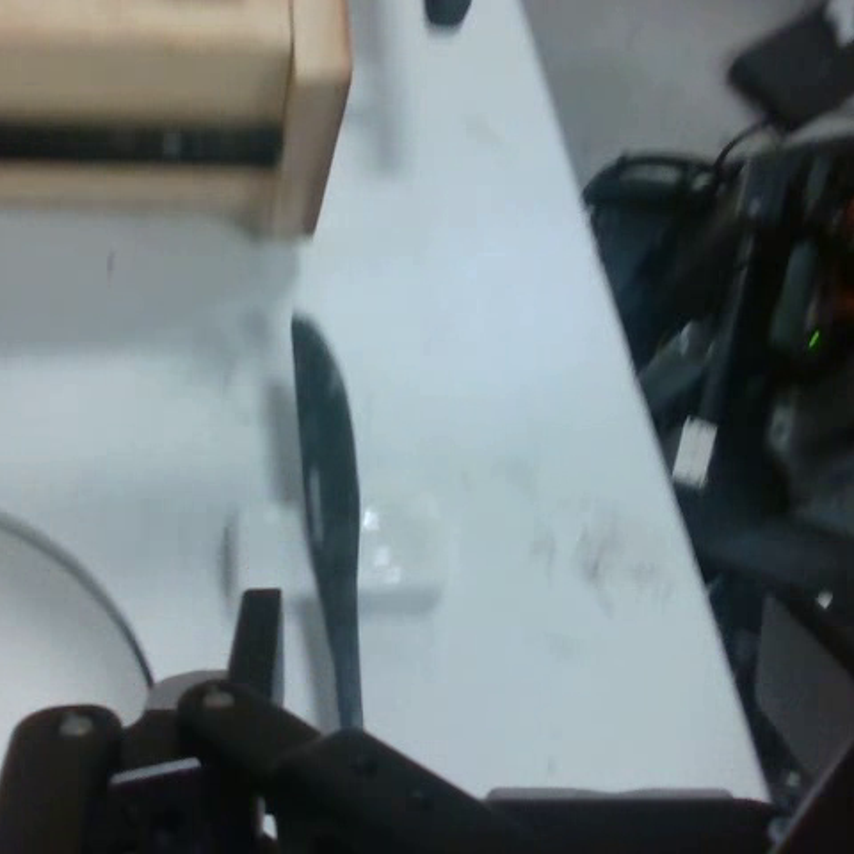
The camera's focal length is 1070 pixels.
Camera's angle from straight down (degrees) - 24 degrees
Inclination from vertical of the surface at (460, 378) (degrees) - 90 degrees
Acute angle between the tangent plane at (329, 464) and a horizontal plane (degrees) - 12 degrees
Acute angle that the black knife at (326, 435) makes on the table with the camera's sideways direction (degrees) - 82 degrees
